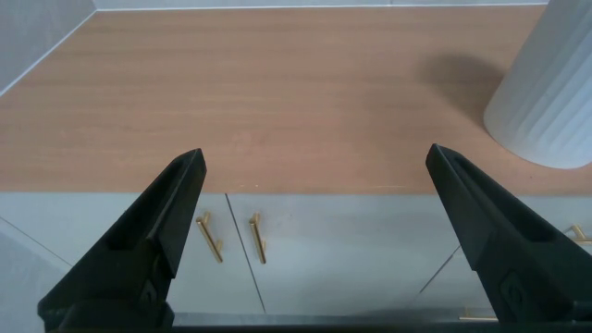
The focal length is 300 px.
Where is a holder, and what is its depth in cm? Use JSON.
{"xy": [546, 92], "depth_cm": 37.8}
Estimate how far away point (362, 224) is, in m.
0.501
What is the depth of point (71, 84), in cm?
55.3
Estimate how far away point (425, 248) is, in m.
0.591
